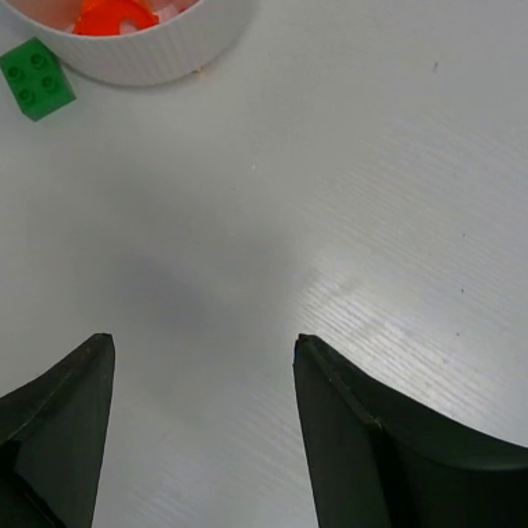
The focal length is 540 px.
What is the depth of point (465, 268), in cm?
32.2
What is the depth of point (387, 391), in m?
0.101
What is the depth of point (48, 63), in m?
0.330
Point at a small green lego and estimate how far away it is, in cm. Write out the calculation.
Position in the image: (40, 85)
Edges: (19, 46), (53, 112)
Apparent size = sqrt((53 - 19)^2 + (112 - 46)^2) = 74 px
Real size ≈ 4.5 cm
Distance = focal length * real size / apparent size = 540 * 4.5 / 74 = 32.8 cm
